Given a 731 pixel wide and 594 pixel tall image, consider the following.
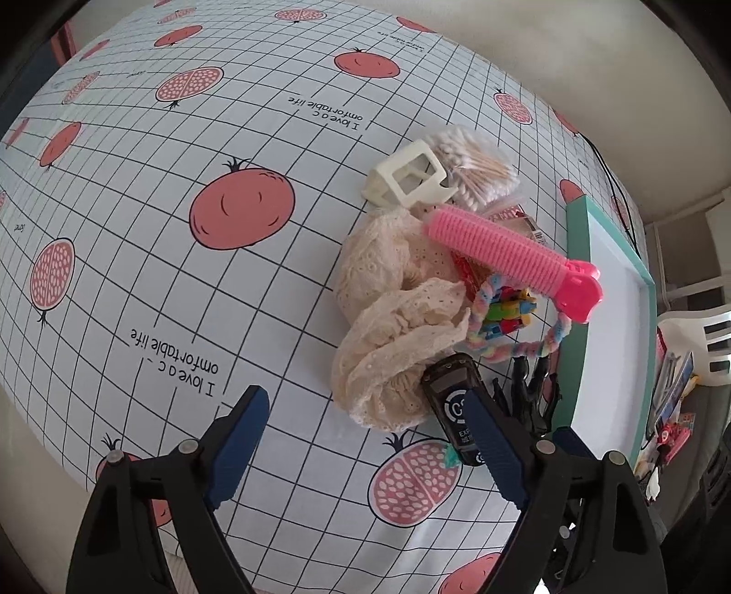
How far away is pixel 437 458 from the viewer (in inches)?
7.25

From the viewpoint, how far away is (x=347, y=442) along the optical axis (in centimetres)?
17.4

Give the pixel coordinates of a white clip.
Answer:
(406, 178)

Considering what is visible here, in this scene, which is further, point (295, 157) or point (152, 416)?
point (295, 157)

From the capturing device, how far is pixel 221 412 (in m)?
0.158

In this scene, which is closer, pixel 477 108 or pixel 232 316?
pixel 232 316

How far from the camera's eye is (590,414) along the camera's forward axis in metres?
0.226

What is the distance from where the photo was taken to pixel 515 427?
74 millimetres

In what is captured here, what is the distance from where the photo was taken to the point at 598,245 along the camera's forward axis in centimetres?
26.4

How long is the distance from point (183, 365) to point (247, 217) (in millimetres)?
112

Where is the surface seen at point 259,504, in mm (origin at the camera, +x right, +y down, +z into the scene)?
(-70, 129, 150)

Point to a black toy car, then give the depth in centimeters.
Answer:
(450, 402), 16.1 centimeters

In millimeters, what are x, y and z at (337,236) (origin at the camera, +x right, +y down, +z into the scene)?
(-18, -56, 194)

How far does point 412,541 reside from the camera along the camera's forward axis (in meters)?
0.171

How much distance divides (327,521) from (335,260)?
187mm

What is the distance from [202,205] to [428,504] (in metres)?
0.286

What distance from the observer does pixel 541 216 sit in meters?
0.246

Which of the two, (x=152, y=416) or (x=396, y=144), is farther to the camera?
(x=396, y=144)

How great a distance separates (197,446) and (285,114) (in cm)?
26.7
